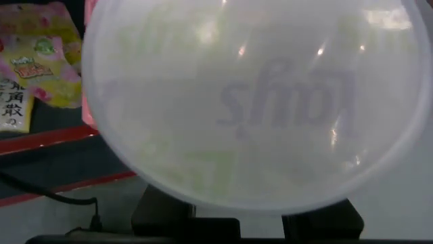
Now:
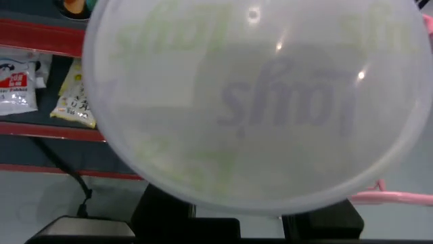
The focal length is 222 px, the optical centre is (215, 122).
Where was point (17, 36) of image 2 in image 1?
out of view
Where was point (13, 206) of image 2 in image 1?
out of view
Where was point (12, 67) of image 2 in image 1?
out of view
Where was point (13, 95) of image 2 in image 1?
out of view
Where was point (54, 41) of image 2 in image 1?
out of view
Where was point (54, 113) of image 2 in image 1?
out of view
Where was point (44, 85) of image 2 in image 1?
out of view
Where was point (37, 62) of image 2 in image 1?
out of view
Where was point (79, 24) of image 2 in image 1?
out of view
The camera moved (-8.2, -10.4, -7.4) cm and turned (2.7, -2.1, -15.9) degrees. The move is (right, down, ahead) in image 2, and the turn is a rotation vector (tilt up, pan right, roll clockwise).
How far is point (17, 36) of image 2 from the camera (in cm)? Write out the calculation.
In image 1: out of view, so can't triangulate
Depth ≈ 29.7 cm
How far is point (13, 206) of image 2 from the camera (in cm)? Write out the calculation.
In image 1: out of view, so can't triangulate
Depth ≈ 97.0 cm
